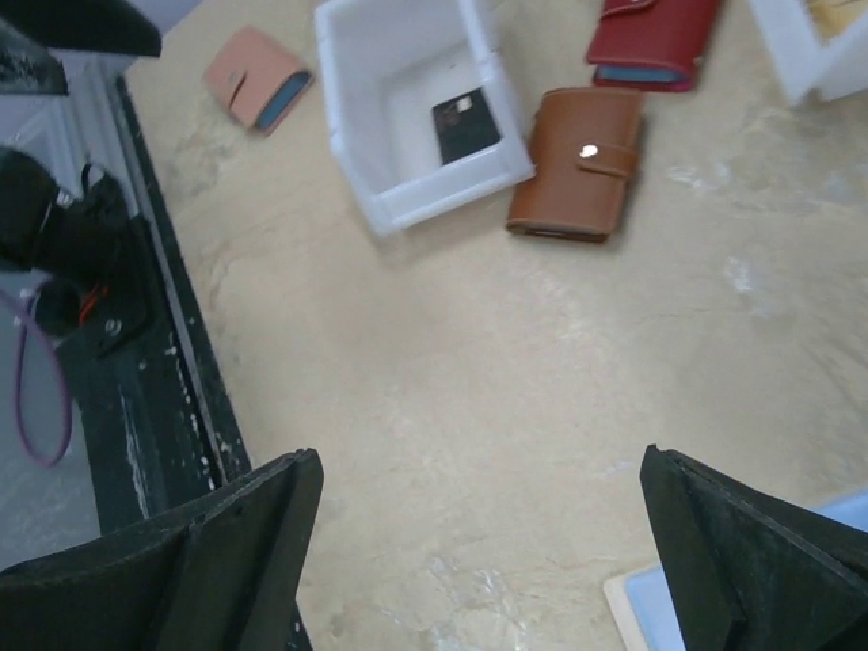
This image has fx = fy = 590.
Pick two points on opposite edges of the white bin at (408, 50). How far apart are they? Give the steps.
Actual span ≈ 12.5 cm
Edge pixels: (328, 126), (504, 70)
Apparent span = √((504 - 328)² + (126 - 70)²) = 185 px
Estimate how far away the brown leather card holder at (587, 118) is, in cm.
40.5
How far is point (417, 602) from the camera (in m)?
0.37
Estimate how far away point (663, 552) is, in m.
0.13
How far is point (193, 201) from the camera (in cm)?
55.9
